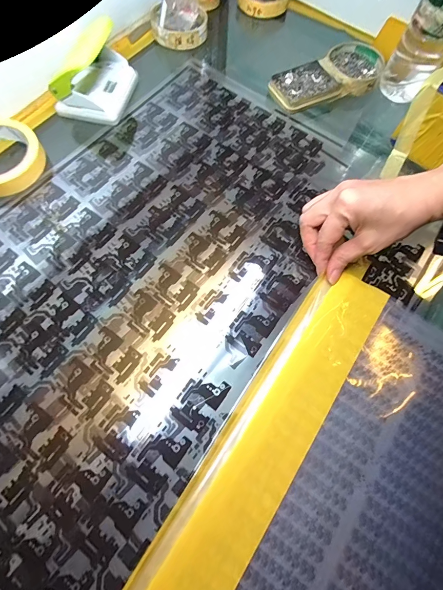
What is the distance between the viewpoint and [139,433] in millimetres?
265

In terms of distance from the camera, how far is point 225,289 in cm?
31.7

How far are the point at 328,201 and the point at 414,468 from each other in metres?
0.249

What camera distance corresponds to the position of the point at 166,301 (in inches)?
12.15

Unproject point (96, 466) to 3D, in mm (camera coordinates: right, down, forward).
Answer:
(-104, 144, 254)

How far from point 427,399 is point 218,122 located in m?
0.401

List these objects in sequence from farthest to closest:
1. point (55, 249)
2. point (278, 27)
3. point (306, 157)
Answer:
point (278, 27) > point (306, 157) > point (55, 249)

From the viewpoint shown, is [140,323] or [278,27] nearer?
[140,323]

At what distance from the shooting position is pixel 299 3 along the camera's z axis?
519 millimetres

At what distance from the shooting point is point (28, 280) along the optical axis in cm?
31.1

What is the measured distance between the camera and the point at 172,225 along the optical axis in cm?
34.2

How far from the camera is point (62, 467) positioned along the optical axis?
0.253m

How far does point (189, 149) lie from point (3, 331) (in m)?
0.292

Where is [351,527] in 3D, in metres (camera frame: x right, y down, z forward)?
(0.104, 0.186, 0.243)

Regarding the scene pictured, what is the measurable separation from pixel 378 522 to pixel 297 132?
43.1 cm

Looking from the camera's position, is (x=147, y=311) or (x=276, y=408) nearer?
(x=276, y=408)

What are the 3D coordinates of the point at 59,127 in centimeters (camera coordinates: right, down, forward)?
(-21.6, -22.5, 40.7)

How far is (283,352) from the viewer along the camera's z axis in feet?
0.957

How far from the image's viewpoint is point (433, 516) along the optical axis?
0.816 feet

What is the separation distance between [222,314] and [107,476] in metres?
0.171

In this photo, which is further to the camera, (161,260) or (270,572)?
(161,260)

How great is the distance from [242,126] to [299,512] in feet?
1.421

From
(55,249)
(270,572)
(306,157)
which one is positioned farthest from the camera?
(306,157)
